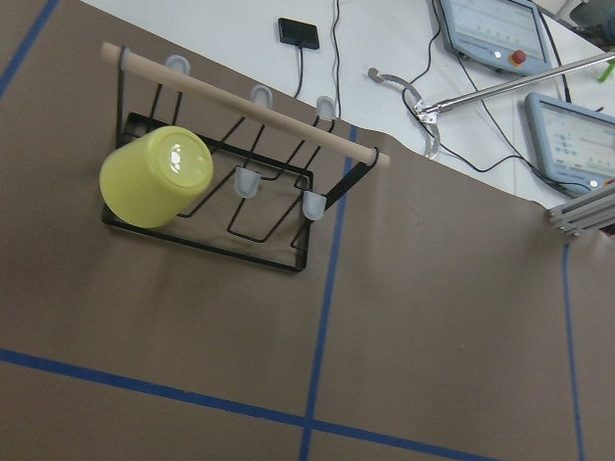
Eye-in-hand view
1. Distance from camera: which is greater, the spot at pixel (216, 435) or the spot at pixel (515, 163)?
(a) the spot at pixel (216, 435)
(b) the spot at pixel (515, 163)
(b) the spot at pixel (515, 163)
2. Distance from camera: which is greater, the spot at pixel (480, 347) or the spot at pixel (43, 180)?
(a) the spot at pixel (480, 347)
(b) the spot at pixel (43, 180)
(a) the spot at pixel (480, 347)
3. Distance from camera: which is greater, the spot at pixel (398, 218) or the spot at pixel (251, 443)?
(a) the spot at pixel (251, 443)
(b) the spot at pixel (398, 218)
(b) the spot at pixel (398, 218)
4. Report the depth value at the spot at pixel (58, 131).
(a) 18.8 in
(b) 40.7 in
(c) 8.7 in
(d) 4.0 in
(a) 18.8 in
